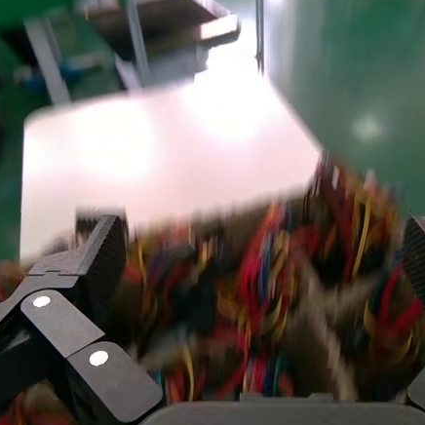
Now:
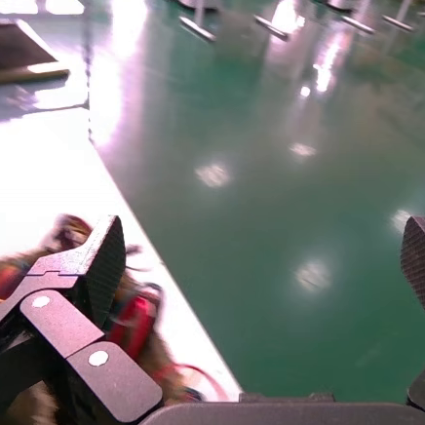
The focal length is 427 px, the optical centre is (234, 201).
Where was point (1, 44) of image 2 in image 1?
[176, 14]
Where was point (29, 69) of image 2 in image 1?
[201, 33]
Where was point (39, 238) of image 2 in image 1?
[246, 188]
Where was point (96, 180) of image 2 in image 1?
[290, 131]
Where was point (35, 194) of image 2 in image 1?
[235, 146]
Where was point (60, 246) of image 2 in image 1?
[322, 187]
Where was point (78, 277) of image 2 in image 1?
on the gripper
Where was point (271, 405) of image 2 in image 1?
on the gripper
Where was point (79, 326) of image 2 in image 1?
on the gripper
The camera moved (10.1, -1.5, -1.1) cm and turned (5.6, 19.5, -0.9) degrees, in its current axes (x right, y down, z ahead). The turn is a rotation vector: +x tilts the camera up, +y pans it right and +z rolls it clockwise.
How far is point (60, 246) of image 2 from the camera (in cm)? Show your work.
Same point in image 1: (322, 187)
Lens distortion: small
Without the rotation = (322, 187) rotated by (-5.6, -19.5, 0.9) degrees = (175, 229)
Shift in x = 175 - 60 = 115 px
Pixels from centre = 175 - 234 = -59 px
Depth = (focal length * move right - pixels from centre * move ahead) / shift = (427 * 10.1 - (-59) * (-1.1)) / 115 = (4312.7 - 64.9) / 115 = 4247.8 / 115 = 36.9 cm
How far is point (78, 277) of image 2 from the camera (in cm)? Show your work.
Same point in image 1: it moves with the camera, so can't triangulate
Depth: about 10.9 cm
